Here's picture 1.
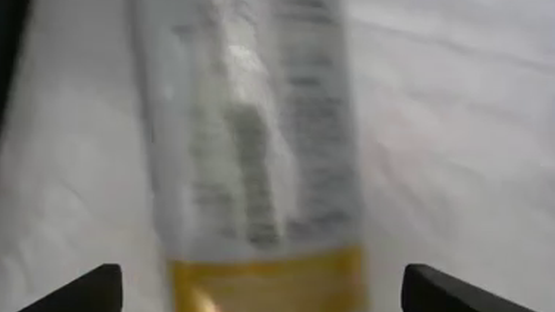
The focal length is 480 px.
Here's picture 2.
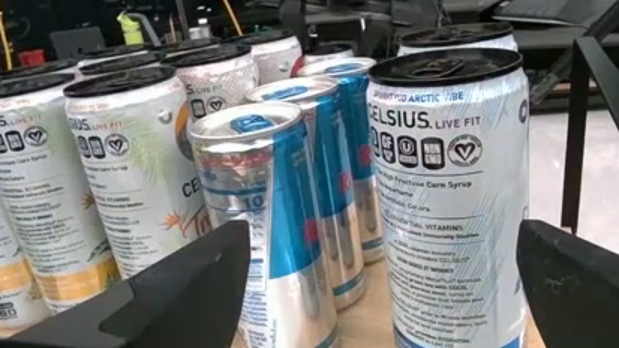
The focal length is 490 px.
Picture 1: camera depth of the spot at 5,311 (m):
0.172
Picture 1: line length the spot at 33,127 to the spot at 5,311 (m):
0.074
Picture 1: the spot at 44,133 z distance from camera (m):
0.168
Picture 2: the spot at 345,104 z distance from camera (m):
0.272
